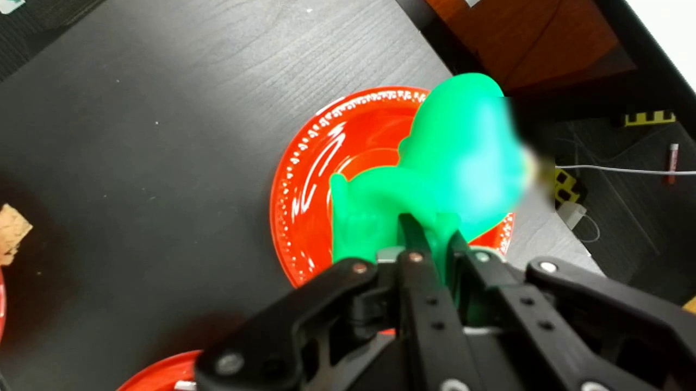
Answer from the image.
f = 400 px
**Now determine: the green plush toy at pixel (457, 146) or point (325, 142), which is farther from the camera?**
Point (325, 142)

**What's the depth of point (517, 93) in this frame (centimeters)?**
About 92.5 cm

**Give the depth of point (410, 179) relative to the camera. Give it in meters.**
About 0.171 m

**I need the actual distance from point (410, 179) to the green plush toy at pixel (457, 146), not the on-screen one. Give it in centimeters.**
About 2.5 cm

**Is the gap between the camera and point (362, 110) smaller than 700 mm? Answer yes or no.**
Yes

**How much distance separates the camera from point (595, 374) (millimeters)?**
About 73 mm

